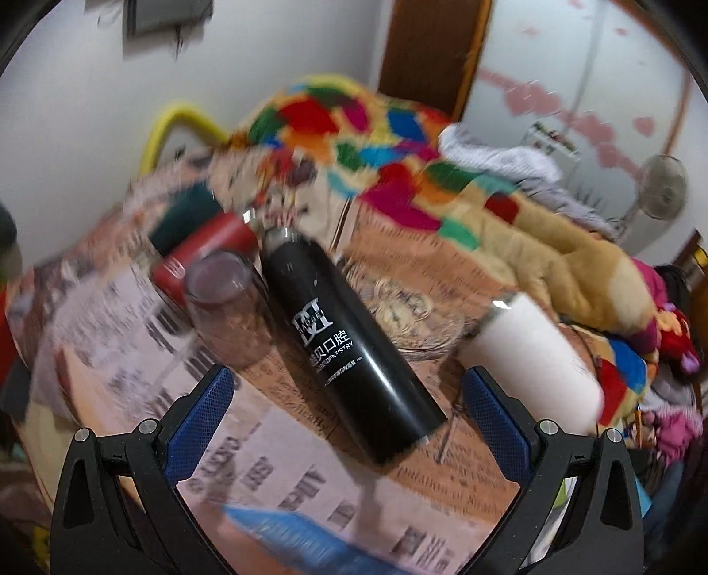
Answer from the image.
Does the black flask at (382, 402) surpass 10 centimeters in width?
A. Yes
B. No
B. No
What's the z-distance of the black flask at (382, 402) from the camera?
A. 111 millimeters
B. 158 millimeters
B. 158 millimeters
